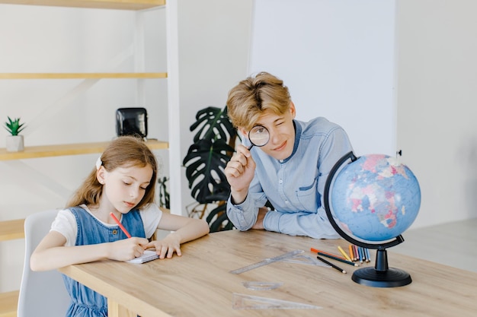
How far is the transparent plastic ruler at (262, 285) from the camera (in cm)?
154.1
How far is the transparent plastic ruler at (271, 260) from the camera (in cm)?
175.4
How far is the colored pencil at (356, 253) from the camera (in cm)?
175.1
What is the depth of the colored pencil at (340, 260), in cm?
173.9
